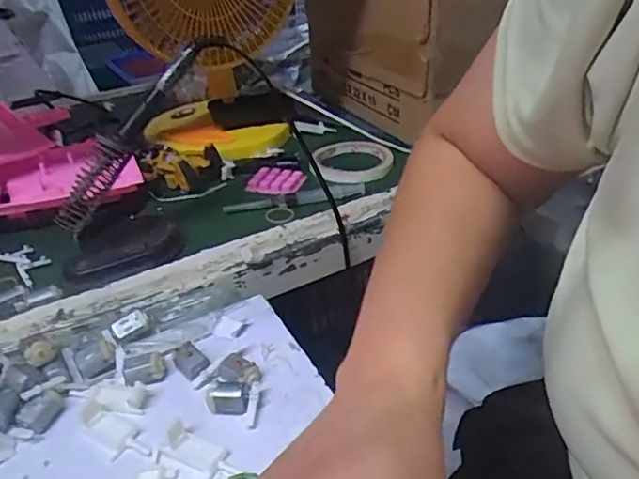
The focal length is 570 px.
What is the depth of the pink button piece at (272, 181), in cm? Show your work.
Edges: (250, 178), (304, 183)
Physical size ~ 6.3 cm
Apparent size = sqrt((304 - 250)**2 + (183 - 178)**2) = 54 px
Depth = focal length * physical size / apparent size = 570 * 6.3 / 54 = 66.5 cm
